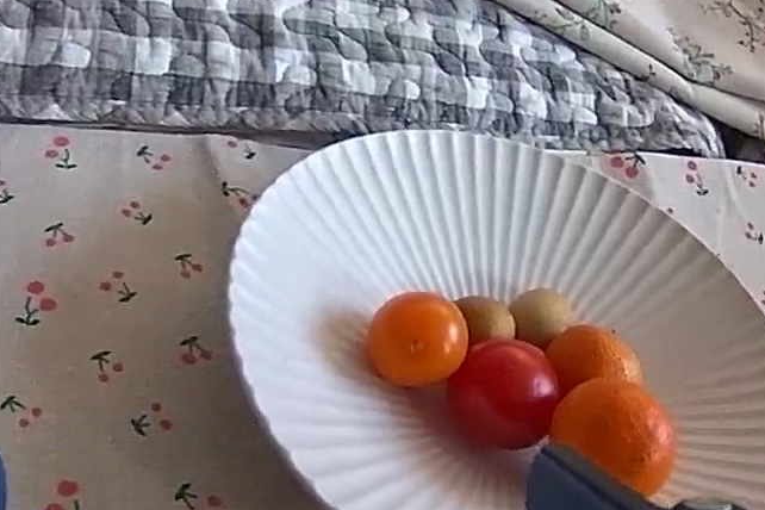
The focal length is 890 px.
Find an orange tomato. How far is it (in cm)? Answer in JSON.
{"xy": [420, 334], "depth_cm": 27.5}
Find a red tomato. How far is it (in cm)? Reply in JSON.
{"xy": [505, 392], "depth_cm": 27.5}
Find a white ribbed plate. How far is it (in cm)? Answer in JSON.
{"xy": [367, 221], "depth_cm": 32.8}
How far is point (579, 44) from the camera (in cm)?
44.7
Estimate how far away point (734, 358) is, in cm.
30.6
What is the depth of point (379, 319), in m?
0.282
